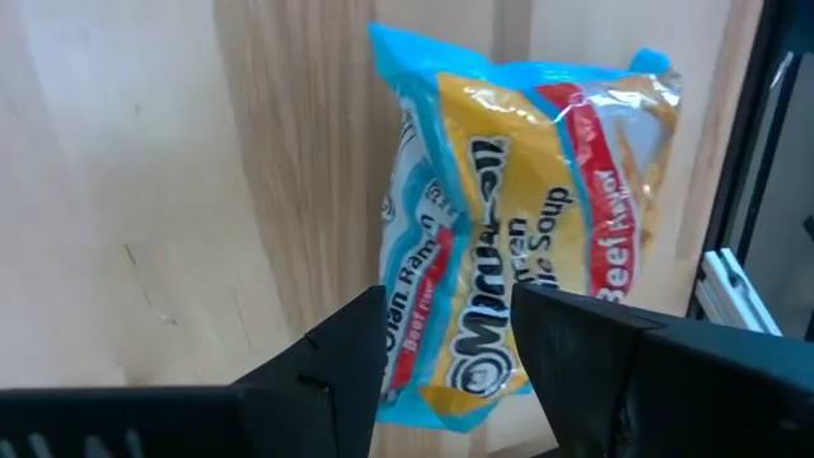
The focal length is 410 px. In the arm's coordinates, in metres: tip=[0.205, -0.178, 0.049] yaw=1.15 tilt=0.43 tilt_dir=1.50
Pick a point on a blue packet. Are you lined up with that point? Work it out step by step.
Blue packet: at (509, 255)
Spot straight below the gripper: (431, 292)
Offset right in the image: about 0.023 m
Offset up in the image: about 0.009 m
Image right, in the arm's axes = (cos(yaw), sin(yaw)) = (cos(1.15), sin(1.15)) = (0.408, 0.913)
Image up, in the arm's axes = (-sin(yaw), cos(yaw)) = (-0.913, 0.408)
Move = offset right * image right + offset up * image up = 0.023 * (0.408, 0.913) + 0.009 * (-0.913, 0.408) = (0.001, 0.025) m
Target = tip + move = (0.205, -0.178) + (0.001, 0.025) = (0.206, -0.153) m
Distance to move = sqrt(0.001^2 + 0.025^2) = 0.025 m
Lined up (within 0.02 m)? 0.025 >= 0.02, so no
